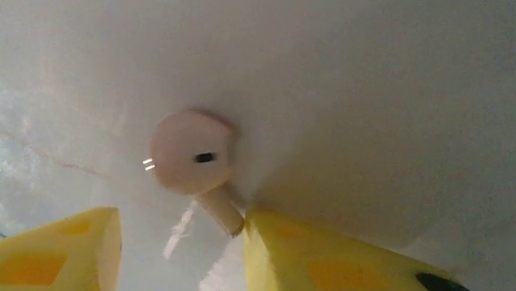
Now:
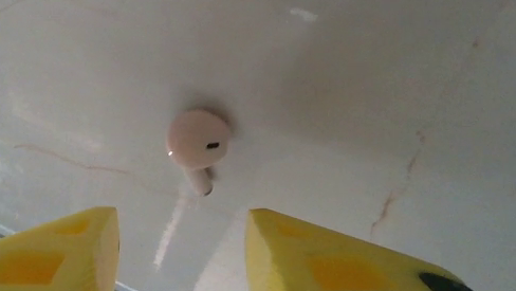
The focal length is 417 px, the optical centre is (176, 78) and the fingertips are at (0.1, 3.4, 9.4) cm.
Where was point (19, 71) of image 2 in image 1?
out of view
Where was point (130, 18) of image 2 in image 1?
out of view
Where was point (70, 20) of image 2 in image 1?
out of view
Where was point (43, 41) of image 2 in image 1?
[7, 3]
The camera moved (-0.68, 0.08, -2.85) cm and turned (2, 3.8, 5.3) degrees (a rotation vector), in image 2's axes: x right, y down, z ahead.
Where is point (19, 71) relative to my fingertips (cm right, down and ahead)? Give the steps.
Same point in image 1: out of view, so can't triangulate
Depth by eye: about 12.7 cm
Right of the camera = (x - centre x) * depth / focal length = (19 - 176) * 12.7 / 417 = -4.8 cm
Down from the camera = (y - centre y) * depth / focal length = (71 - 78) * 12.7 / 417 = -0.2 cm
Offset = (right, down, depth) - fingertips = (-4.8, -0.2, 12.7) - (0.1, 3.4, 9.4) = (-4.9, -3.6, 3.3) cm
If I closed now, would that point be between the fingertips? no
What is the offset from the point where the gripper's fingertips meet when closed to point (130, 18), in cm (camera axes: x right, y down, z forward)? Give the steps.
Same point in image 1: out of view, so can't triangulate
Depth by eye: about 10.0 cm
Right of the camera = (x - centre x) * depth / focal length = (130 - 176) * 10.0 / 417 = -1.1 cm
Down from the camera = (y - centre y) * depth / focal length = (18 - 78) * 10.0 / 417 = -1.4 cm
Offset = (right, down, depth) - fingertips = (-1.1, -1.4, 10.0) - (0.1, 3.4, 9.4) = (-1.2, -4.8, 0.6) cm
If I closed now, would that point be between the fingertips? no
